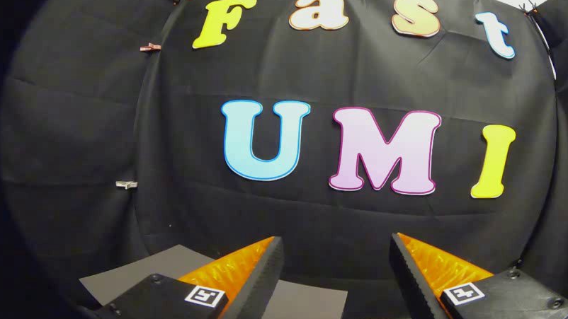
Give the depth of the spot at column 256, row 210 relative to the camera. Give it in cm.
82.8 cm from the camera.

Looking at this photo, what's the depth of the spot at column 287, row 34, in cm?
It's 73.8 cm away.

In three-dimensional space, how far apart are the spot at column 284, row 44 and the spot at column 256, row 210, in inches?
Somewhere around 27.2 in.

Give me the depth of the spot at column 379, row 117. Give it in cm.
It's roughly 68.2 cm from the lens.

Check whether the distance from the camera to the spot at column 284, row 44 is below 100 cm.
Yep

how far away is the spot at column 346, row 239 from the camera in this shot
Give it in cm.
Its depth is about 75.3 cm.

